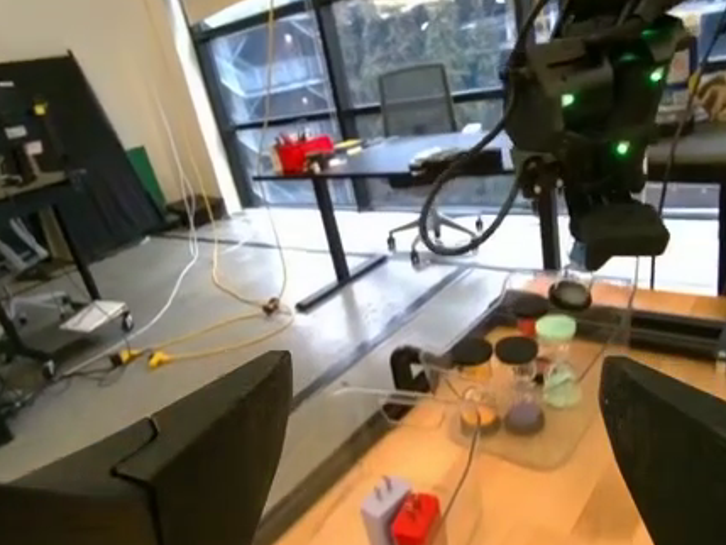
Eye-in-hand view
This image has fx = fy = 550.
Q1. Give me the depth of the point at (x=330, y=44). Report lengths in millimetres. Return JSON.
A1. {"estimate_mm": 4284}

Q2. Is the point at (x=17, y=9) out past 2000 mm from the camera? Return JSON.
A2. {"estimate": true}

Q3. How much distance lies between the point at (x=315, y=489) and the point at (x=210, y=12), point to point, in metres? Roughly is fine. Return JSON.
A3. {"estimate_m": 5.14}

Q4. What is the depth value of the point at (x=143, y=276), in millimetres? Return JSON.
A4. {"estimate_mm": 4449}

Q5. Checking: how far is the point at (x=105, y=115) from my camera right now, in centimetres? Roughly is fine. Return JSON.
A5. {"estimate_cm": 522}

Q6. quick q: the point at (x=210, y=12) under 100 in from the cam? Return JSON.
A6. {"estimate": false}

